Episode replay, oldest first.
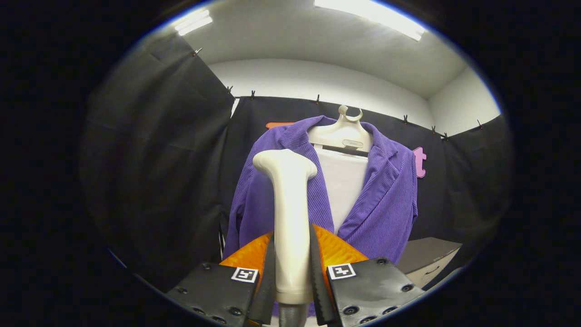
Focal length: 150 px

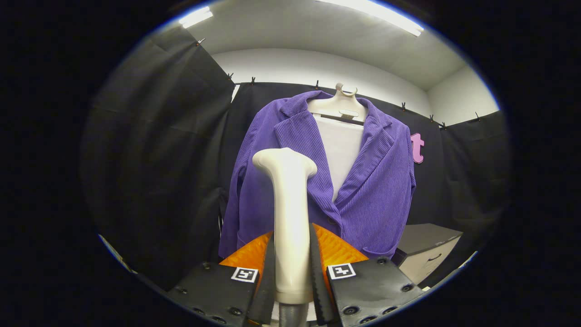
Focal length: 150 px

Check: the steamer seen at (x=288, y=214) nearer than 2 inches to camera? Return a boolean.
false
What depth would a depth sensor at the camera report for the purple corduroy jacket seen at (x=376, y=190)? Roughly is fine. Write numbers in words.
eleven inches
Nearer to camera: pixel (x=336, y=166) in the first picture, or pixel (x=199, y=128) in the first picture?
pixel (x=336, y=166) in the first picture
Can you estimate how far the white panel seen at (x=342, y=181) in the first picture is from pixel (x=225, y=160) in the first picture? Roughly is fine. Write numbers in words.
thirty-nine inches
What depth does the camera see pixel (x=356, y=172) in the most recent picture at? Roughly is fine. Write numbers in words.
eleven inches
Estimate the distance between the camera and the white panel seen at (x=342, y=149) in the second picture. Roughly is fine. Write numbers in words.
twelve inches
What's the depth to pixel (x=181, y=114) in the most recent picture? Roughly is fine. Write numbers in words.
twenty-three inches
